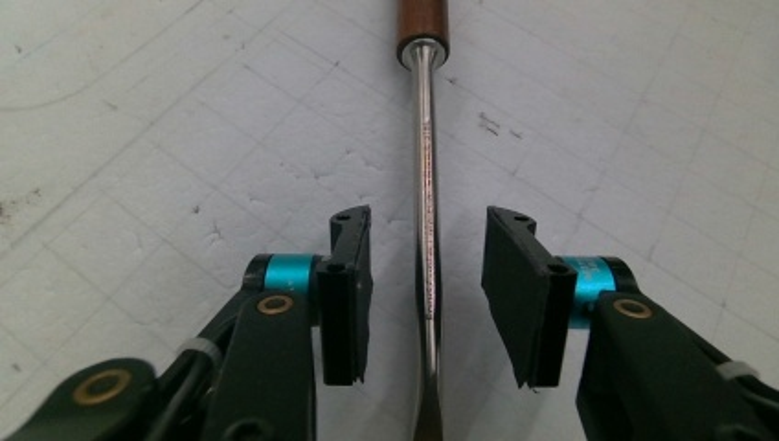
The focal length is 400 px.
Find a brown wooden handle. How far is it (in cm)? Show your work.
Position in the image: (430, 22)
Edges: (397, 32), (447, 32)
Size in pixels = 447 - 397 = 50 px
Real size: about 1.4 cm
Distance from the camera = focal length * real size / size in pixels = 400 * 1.4 / 50 = 11.2 cm
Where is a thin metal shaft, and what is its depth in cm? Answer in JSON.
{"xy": [423, 54], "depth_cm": 11.3}
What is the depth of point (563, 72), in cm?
14.5
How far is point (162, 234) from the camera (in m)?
0.11
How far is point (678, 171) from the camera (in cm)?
13.4
